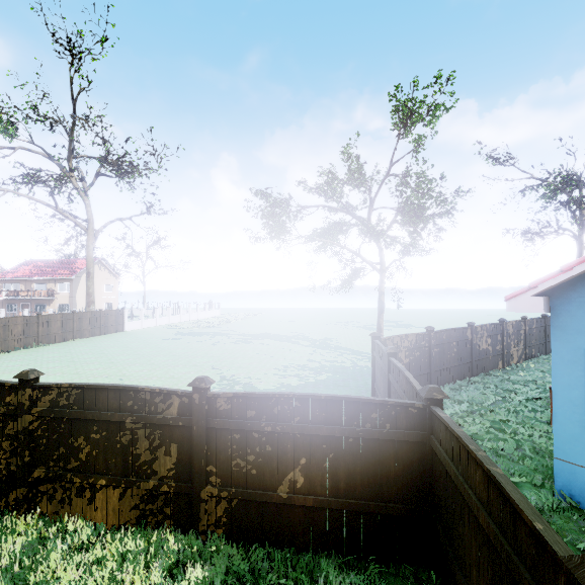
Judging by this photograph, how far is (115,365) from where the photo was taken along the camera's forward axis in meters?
17.4

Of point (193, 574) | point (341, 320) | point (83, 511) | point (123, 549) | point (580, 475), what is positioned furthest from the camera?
point (341, 320)

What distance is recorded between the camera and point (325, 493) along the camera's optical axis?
187 inches

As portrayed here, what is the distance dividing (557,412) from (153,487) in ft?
23.9

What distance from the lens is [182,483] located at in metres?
5.02

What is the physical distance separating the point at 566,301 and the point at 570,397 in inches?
68.9

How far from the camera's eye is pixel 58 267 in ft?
159

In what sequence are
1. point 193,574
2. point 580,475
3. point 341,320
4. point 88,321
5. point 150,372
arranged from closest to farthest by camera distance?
1. point 193,574
2. point 580,475
3. point 150,372
4. point 88,321
5. point 341,320

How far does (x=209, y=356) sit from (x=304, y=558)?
16.3 meters

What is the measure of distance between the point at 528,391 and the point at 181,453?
13155 millimetres

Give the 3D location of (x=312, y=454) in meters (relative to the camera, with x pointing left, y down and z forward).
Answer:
(-0.28, 2.36, 4.77)

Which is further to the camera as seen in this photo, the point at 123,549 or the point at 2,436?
the point at 2,436

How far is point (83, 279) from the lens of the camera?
157 ft

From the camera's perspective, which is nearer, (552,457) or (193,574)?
(193,574)

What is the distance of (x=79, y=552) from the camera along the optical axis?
4.58 metres

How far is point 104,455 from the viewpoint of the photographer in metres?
5.20

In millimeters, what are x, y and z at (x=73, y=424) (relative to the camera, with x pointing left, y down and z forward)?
(3643, 2194, 5272)

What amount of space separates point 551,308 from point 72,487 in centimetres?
908

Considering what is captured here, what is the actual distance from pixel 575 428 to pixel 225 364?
1469 centimetres

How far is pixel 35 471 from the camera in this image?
17.5 ft

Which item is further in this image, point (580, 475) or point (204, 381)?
point (580, 475)

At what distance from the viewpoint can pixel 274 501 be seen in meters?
4.80

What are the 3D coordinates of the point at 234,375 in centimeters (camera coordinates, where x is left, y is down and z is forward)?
(279, 397, 1534)
